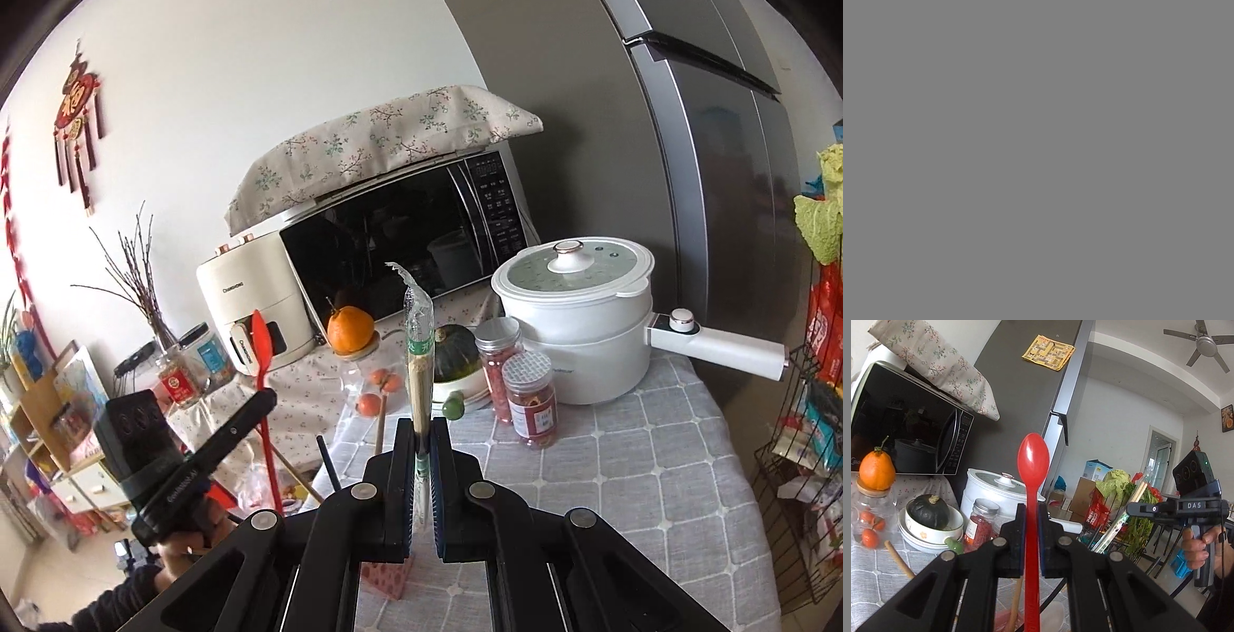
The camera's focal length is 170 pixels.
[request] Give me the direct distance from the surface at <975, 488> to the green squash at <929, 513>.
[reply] Best guess: 5.5 in.
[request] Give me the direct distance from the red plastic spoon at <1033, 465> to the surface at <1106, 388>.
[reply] Best guess: 138.6 in.
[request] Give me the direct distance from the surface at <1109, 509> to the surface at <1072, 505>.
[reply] Best guess: 31.6 in.
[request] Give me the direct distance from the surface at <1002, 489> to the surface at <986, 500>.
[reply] Best guess: 2.0 in.
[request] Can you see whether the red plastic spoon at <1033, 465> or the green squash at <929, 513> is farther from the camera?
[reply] It would be the green squash.
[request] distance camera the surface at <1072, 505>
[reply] The surface at <1072, 505> sits about 54.5 in away.
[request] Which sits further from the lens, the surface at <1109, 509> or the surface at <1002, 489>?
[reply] The surface at <1109, 509> lies farther out.
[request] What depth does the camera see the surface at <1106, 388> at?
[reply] Roughly 113.8 in.
